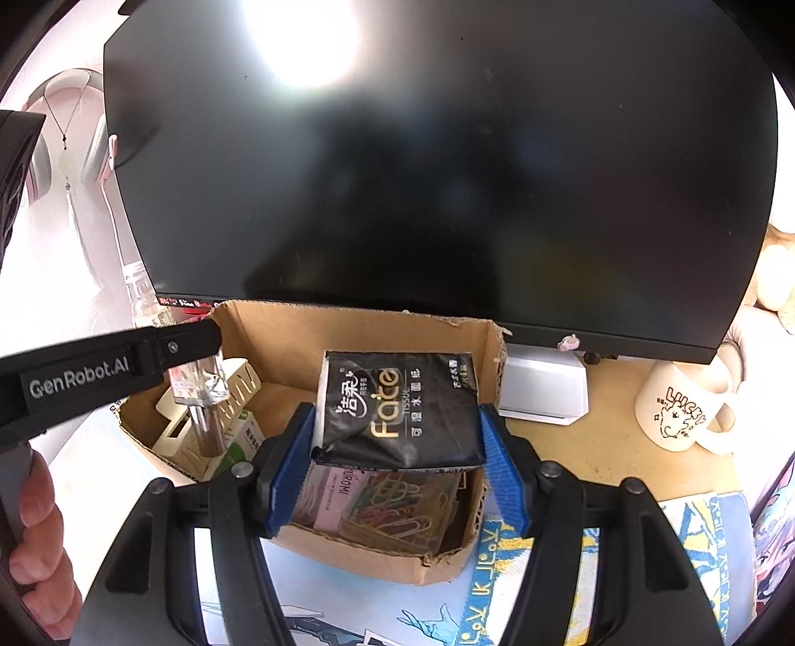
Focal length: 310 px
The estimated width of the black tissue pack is 6.1 cm.
